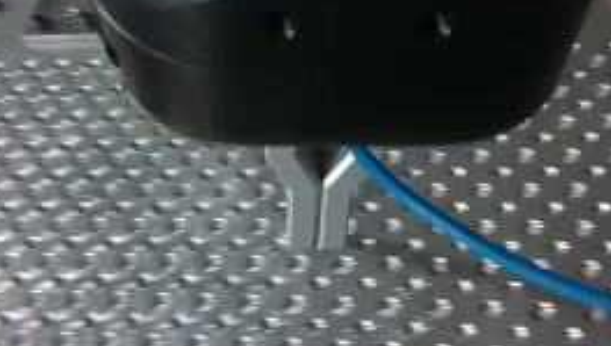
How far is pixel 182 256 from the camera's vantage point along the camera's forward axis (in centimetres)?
32.1

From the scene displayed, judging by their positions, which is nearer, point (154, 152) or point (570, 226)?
point (570, 226)

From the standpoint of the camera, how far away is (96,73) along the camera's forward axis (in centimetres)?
39.9

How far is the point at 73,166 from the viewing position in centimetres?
36.1

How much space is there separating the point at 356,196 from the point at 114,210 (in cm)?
11.8

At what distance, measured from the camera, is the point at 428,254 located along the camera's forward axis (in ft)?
1.02

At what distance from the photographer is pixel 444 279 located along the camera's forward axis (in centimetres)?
30.3

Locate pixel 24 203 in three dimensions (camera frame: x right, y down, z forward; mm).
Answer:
(-141, 15, 348)

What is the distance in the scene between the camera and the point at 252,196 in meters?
0.34

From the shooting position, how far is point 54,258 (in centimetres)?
32.9

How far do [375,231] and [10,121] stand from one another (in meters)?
0.21

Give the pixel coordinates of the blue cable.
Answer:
[519, 268]

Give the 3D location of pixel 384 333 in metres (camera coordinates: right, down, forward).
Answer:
(0.033, 0.066, 0.291)

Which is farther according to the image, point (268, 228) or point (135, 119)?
point (135, 119)

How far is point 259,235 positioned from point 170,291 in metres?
0.05

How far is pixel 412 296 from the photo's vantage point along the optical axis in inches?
11.80

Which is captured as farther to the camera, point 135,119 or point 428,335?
point 135,119

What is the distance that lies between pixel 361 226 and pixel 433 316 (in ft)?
0.17
